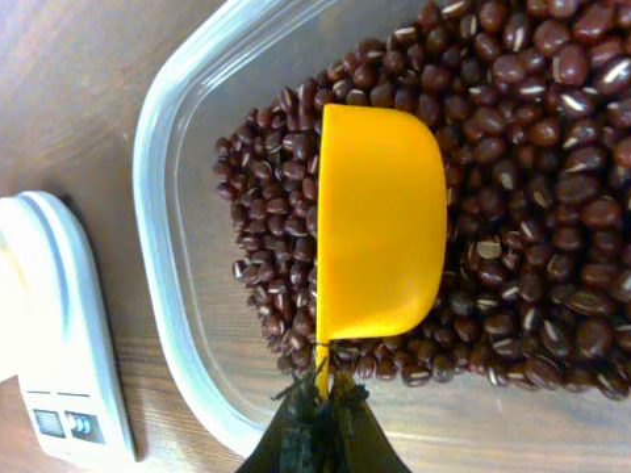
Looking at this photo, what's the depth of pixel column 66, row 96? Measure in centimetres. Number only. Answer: 33.9
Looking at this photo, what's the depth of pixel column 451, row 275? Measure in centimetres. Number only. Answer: 11.0
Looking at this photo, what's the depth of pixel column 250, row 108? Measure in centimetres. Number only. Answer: 13.7
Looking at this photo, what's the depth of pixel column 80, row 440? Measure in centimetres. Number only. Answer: 33.3
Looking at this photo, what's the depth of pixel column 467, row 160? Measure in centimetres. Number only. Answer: 10.3
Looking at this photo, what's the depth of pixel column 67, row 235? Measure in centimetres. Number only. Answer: 31.1
